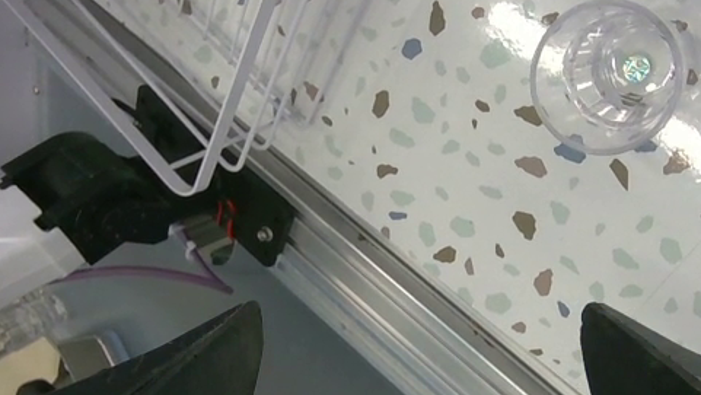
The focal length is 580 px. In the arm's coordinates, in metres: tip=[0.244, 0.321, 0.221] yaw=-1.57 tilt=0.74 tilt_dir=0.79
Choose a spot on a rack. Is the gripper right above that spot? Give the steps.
Rack: at (292, 10)
Where the gripper would land: (631, 159)
Gap right in the picture ≈ -0.245 m
Gap up in the picture ≈ 0.076 m
Picture right, in the arm's axes = (cos(yaw), sin(yaw)) = (cos(-1.57), sin(-1.57)) = (0.001, -1.000)
Picture up, in the arm's axes = (-sin(yaw), cos(yaw)) = (1.000, 0.001)
Move = gap right × picture right + gap up × picture up = -0.245 × (0.001, -1.000) + 0.076 × (1.000, 0.001) = (0.076, 0.245) m
New position = tip + move = (0.244, 0.321) + (0.076, 0.245) = (0.320, 0.566) m
Distance to move = √(0.076² + 0.245²) = 0.257 m
Lined up (within 0.02 m)? 0.257 ≥ 0.02, so no
